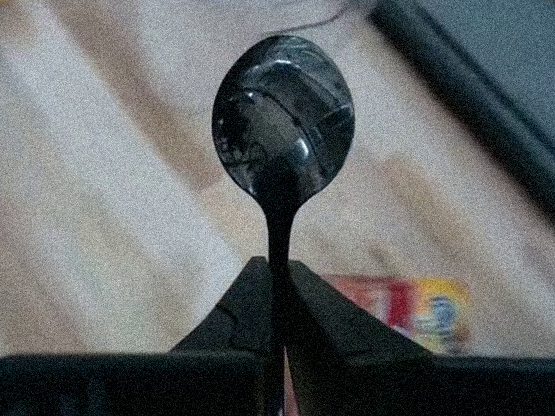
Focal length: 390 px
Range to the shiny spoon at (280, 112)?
0.101 m.

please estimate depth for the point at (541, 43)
2.069 m.

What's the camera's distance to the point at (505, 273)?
0.301 m.

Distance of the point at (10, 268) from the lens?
0.195 m.

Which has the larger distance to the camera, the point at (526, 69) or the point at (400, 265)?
The point at (526, 69).

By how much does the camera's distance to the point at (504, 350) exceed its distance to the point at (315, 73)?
0.171 m.

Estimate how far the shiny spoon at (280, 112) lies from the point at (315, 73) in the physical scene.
0.016 m.

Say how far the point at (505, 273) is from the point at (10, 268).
0.329 m.

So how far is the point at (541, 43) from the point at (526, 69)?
0.246 m.

